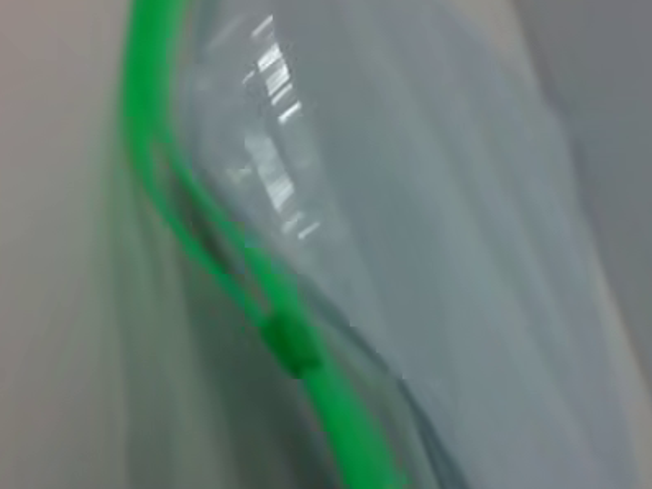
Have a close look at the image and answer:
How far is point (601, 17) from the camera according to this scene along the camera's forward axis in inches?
17.54

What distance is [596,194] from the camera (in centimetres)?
44.7

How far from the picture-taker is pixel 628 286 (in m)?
0.44

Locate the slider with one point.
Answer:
(289, 342)

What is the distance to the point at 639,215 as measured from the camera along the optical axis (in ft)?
1.42

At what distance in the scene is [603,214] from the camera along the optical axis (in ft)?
1.46

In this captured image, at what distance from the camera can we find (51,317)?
0.627ft
